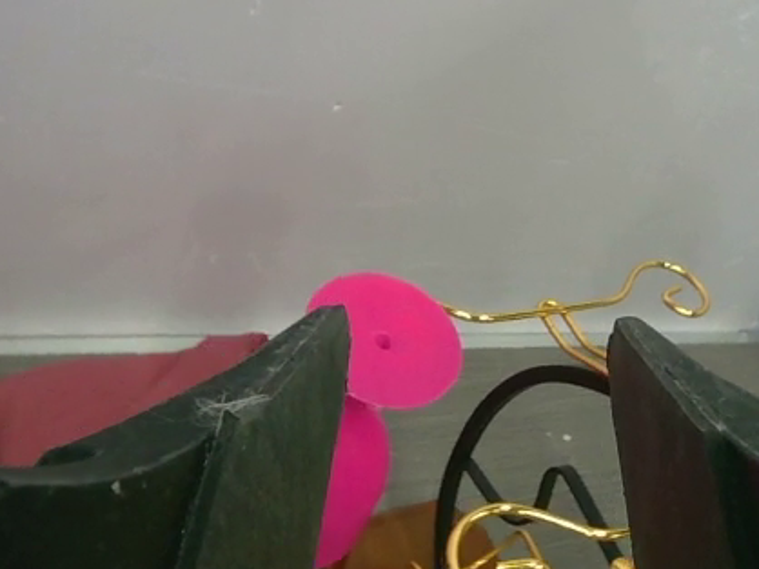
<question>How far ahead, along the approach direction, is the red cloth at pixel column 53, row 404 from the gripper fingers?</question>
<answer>Moving straight along its axis, the tool tip reaches the level of the red cloth at pixel column 53, row 404 after 12.9 centimetres.</answer>
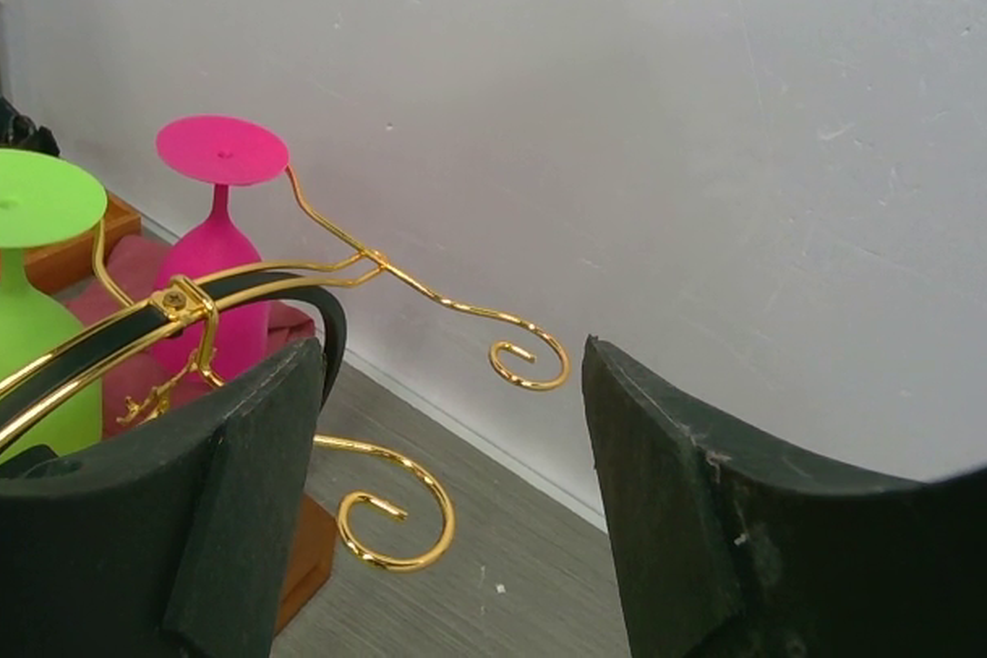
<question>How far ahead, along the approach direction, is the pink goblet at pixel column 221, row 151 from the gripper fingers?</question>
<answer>Moving straight along its axis, the tool tip reaches the level of the pink goblet at pixel column 221, row 151 after 21.7 centimetres.</answer>
